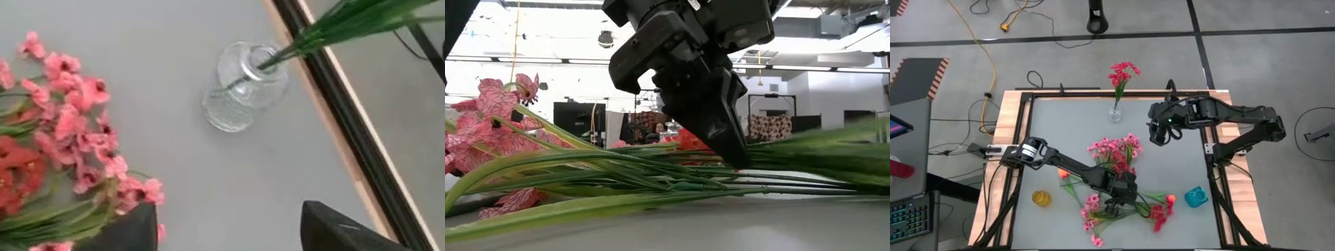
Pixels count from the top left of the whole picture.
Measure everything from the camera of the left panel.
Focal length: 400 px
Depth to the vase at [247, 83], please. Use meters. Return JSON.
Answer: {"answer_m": 0.363}
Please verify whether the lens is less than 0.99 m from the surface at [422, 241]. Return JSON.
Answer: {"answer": true}
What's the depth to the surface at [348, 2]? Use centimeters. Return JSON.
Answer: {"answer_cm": 29.5}
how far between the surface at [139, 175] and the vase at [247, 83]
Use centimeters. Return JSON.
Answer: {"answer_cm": 13.8}
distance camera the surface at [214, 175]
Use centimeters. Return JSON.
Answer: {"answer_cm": 40.8}
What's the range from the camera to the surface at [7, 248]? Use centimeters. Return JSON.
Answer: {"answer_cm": 31.1}
